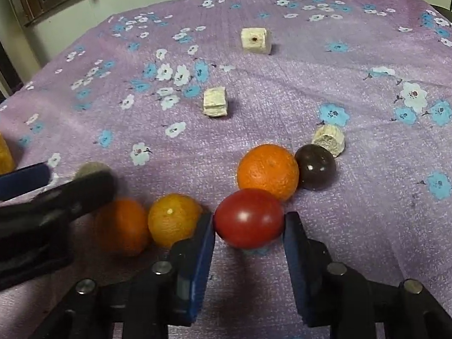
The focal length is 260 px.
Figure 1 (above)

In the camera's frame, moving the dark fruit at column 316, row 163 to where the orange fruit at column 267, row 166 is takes 3 cm to the left, 0 cm down and 1 cm back.
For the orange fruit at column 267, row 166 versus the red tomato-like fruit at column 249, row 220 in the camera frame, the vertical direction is up.
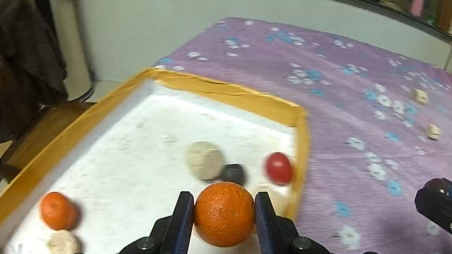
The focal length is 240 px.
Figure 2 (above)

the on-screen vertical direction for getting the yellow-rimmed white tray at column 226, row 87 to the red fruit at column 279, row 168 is down
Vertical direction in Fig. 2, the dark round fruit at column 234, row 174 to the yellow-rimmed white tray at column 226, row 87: up.
